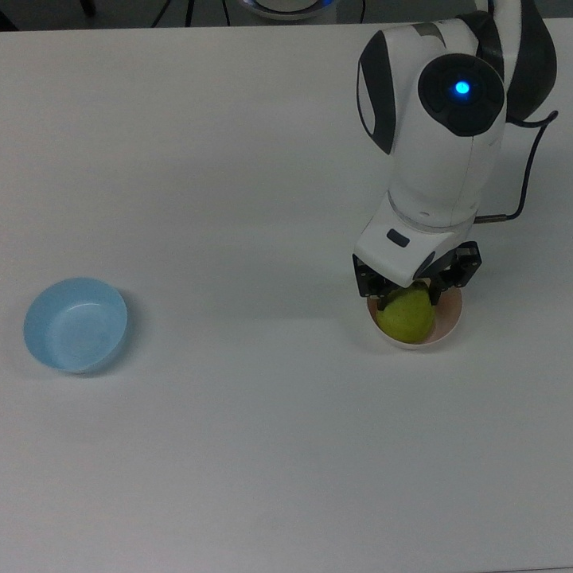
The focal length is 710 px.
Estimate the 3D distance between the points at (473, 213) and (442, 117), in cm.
13.4
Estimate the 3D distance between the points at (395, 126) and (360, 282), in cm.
22.3
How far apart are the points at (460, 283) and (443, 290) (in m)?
0.022
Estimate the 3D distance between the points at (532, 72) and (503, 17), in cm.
5.6
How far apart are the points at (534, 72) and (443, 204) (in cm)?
14.3
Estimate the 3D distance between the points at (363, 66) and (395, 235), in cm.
15.3
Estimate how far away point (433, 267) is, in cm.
71.9
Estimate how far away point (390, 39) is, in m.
0.614
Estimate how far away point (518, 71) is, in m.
0.621
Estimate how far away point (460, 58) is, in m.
0.556
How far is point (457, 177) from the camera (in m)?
0.577
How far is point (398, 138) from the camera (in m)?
0.594
